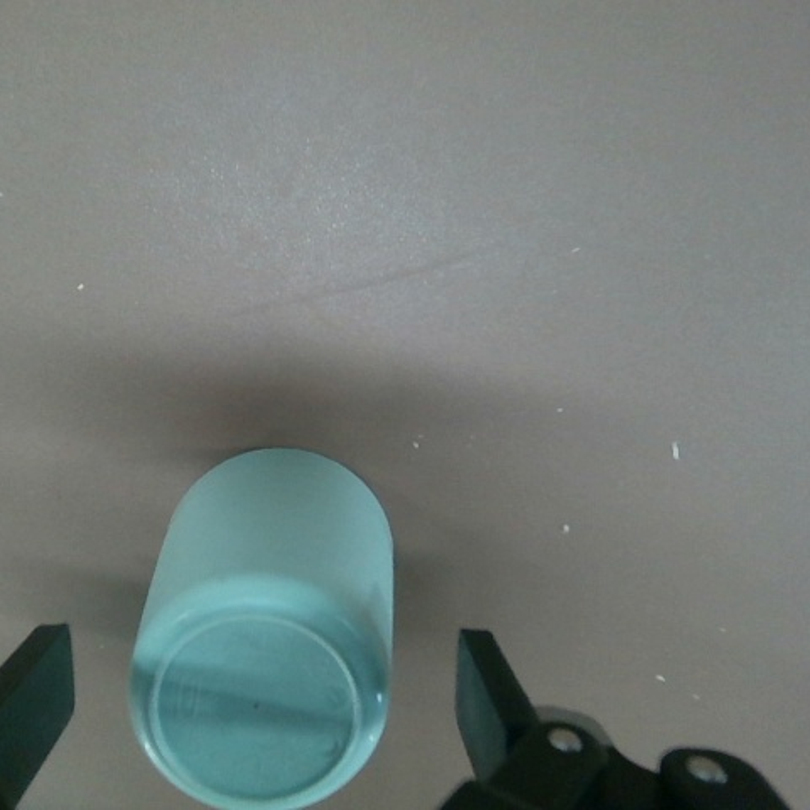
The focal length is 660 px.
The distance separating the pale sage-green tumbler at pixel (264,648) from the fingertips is 3.4 centimeters.
